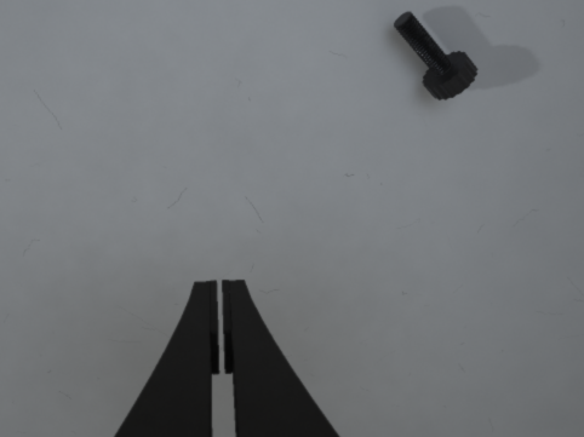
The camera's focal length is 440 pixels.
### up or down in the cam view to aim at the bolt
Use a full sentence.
In image space, the end effector points at the bolt after moving up.

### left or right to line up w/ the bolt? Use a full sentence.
Relative to the gripper, the bolt is on the right.

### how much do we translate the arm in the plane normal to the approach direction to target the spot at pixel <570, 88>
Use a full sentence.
Aligning the claw with the spot at pixel <570, 88> in the tool frame takes 118 millimetres right and 25 millimetres up.

